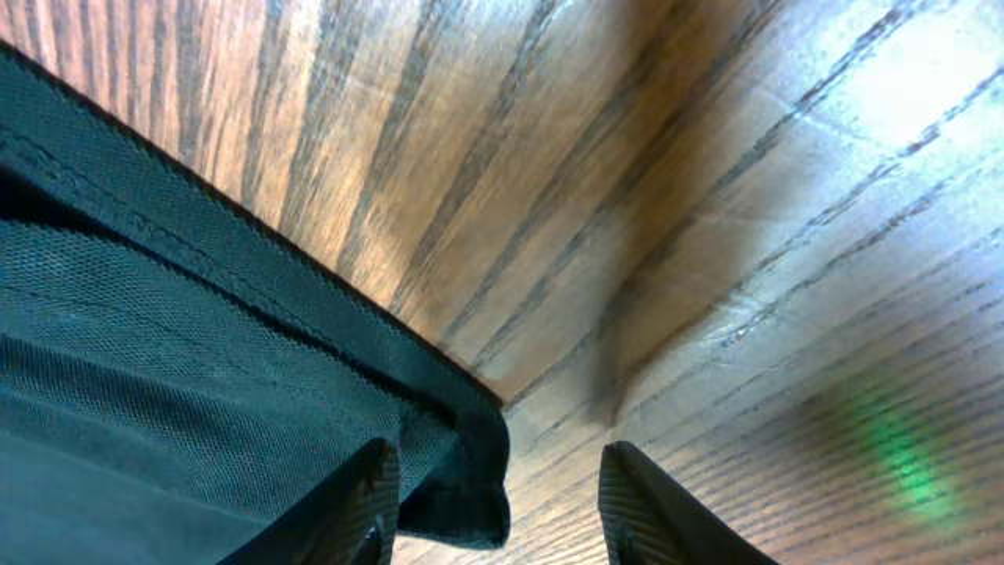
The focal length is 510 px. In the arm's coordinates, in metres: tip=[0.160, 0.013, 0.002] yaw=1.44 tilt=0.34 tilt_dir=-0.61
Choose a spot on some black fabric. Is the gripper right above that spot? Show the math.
Black fabric: at (207, 369)
Where the gripper would land: (504, 422)
Offset right in the picture ≈ -0.063 m
Offset up in the picture ≈ 0.004 m
Picture right, in the arm's axes = (cos(yaw), sin(yaw)) = (cos(1.44), sin(1.44)) = (0.130, 0.991)
Picture up, in the arm's axes = (-sin(yaw), cos(yaw)) = (-0.991, 0.130)
Move = offset right × picture right + offset up × picture up = -0.063 × (0.130, 0.991) + 0.004 × (-0.991, 0.130) = (-0.012, -0.062) m
Target = tip + move = (0.160, 0.013) + (-0.012, -0.062) = (0.148, -0.049) m
Distance to move = √((-0.012)² + (-0.062)²) = 0.063 m
Lined up (within 0.02 m)? 0.063 ≥ 0.02, so no
